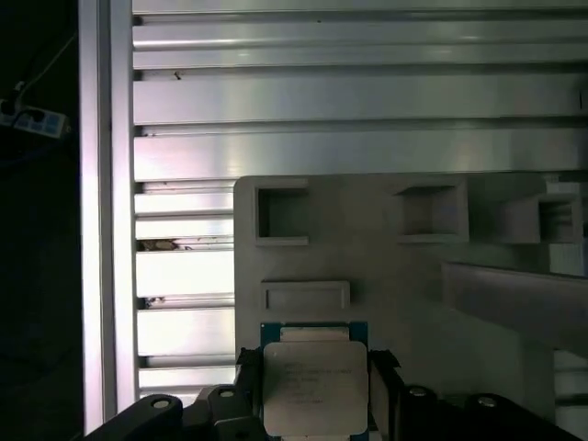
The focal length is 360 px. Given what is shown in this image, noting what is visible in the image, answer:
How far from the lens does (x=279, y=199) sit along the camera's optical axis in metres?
0.25

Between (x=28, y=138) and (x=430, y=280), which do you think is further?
(x=28, y=138)

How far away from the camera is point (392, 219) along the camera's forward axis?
247 mm

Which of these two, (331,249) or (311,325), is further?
(331,249)

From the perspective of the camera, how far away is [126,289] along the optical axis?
24.8 centimetres

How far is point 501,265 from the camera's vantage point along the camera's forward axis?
0.819 ft

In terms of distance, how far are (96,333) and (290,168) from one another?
0.571ft

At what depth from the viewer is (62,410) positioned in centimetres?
104.2

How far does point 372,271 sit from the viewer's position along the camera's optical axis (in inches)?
9.68

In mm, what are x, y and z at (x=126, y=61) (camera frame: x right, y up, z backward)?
(-118, 115, -253)

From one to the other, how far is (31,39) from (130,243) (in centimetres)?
120.7

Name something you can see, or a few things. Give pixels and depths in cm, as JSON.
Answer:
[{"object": "cpu", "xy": [311, 387], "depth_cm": 14.0}]

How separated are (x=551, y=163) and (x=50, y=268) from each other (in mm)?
1196

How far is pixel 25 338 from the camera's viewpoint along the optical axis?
3.404 ft

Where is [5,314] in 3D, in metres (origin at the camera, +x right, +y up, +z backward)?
(-0.830, -0.259, -1.035)

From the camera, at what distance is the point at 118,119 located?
251 mm

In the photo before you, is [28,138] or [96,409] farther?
[28,138]

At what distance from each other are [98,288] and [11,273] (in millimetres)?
1048
